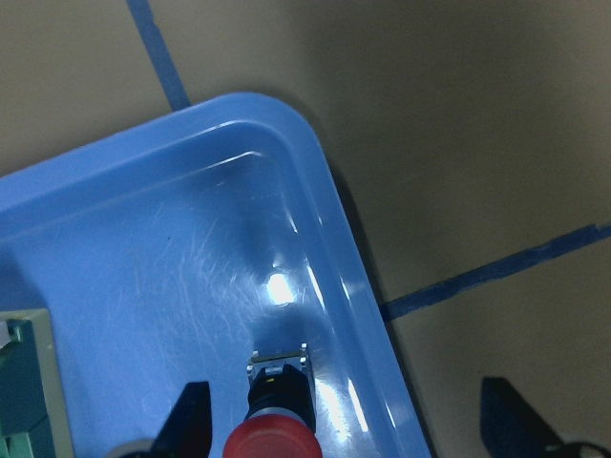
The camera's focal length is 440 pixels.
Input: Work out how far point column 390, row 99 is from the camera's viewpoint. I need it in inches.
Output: The camera is 8.9 inches from point column 390, row 99.
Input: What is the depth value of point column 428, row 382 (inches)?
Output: 9.7 inches or so.
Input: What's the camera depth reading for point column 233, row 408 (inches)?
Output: Around 9.7 inches.
